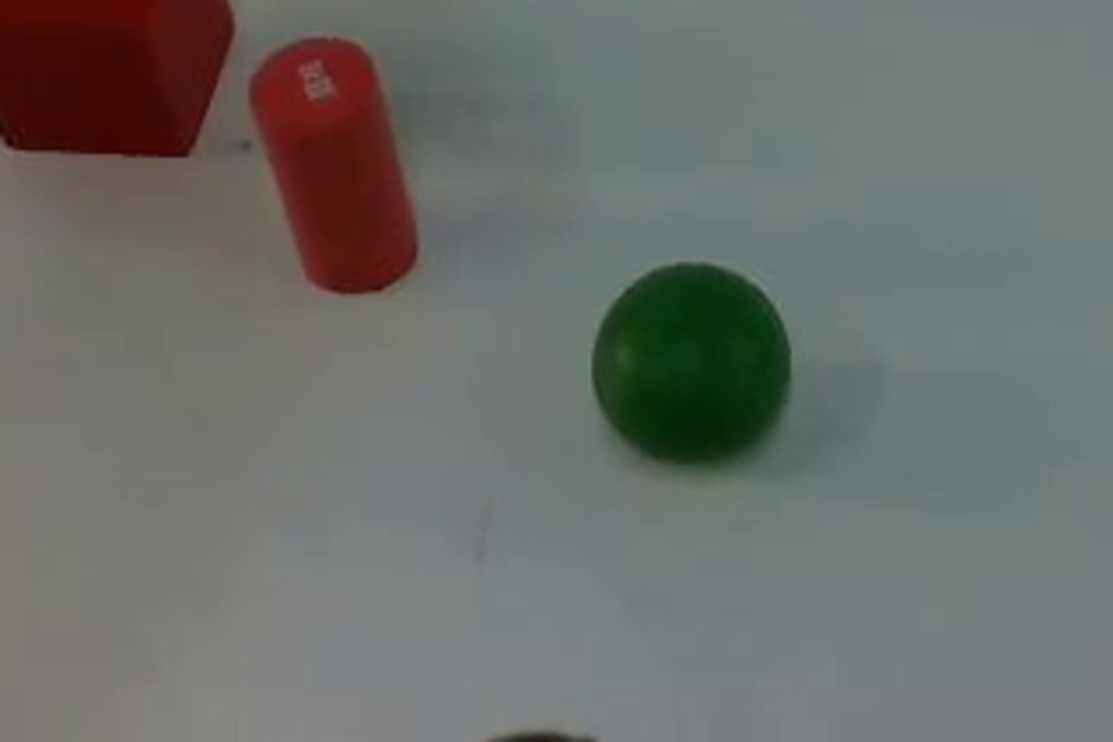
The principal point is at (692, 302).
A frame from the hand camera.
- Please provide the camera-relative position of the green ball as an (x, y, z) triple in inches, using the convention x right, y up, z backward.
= (0.0, -0.5, -17.9)
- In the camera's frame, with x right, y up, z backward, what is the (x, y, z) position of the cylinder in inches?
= (-3.2, 1.3, -18.8)
